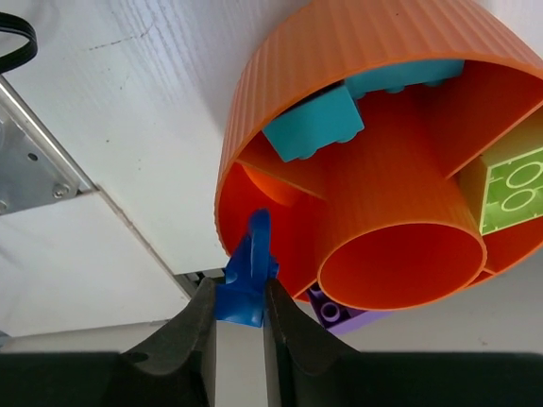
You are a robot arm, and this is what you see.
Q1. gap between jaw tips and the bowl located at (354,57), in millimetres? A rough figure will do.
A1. 90

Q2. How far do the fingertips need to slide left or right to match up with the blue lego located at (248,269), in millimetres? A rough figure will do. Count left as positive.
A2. -3

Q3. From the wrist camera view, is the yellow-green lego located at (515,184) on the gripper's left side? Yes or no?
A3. No.

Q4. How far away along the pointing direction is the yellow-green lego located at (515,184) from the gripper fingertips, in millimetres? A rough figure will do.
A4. 25

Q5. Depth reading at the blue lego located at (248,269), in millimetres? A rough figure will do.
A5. 143

